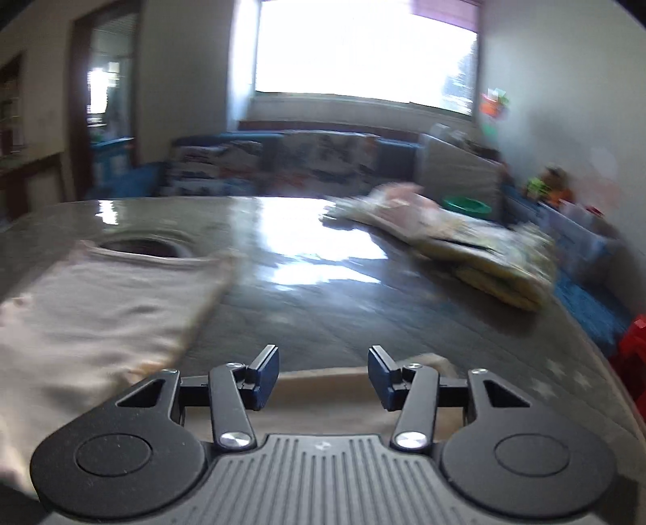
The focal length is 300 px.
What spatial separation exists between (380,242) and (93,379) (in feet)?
1.282

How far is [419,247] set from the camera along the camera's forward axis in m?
0.405

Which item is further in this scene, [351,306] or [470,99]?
[470,99]

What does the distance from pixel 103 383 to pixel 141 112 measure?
238.1cm

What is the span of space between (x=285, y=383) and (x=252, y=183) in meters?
1.762

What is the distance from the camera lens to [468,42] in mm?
2051

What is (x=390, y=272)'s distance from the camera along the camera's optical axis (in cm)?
35.6

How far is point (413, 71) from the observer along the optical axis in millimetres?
2264

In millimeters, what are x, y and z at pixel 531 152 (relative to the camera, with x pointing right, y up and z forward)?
(1508, 927, 1664)

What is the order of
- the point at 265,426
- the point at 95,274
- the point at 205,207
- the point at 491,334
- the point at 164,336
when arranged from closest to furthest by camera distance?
the point at 265,426 < the point at 164,336 < the point at 491,334 < the point at 95,274 < the point at 205,207

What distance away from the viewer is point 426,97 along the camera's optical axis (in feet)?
7.846

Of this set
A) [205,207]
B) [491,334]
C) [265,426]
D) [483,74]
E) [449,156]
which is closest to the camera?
[265,426]

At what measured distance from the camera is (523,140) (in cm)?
172.2

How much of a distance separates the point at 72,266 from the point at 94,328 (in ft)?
0.569

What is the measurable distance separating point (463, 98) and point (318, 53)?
1.486 metres

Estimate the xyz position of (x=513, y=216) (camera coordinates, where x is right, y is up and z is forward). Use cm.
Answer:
(121.0, 40.3, 162.1)

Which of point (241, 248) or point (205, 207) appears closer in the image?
point (241, 248)

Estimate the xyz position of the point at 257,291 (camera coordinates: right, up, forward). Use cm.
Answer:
(-6.9, -1.2, 30.3)

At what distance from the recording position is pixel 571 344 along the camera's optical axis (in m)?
0.247

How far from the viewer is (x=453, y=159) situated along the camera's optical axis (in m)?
1.747

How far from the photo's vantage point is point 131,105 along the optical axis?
1661 mm

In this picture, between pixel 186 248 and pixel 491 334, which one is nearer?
pixel 491 334

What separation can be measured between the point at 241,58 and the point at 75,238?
2.116m
